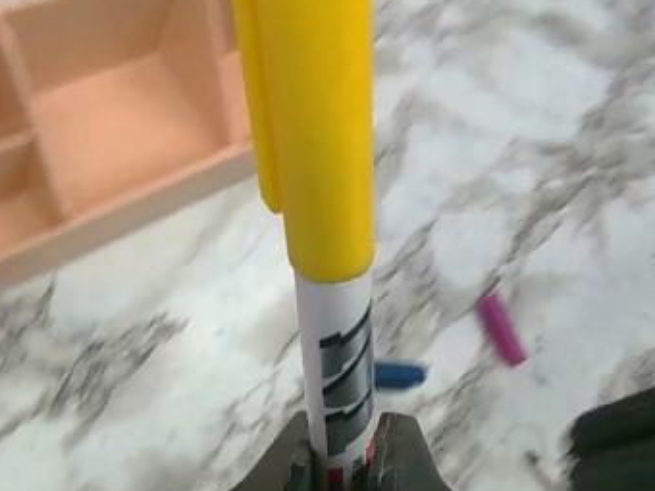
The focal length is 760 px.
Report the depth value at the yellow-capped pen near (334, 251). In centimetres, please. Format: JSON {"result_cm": 9.1}
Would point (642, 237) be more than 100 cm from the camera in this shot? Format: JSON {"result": false}
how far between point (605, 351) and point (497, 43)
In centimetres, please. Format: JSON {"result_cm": 20.9}
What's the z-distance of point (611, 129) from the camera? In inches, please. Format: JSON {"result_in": 20.3}
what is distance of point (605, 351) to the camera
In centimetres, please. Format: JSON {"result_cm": 44.2}
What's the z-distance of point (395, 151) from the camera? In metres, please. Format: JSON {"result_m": 0.430}
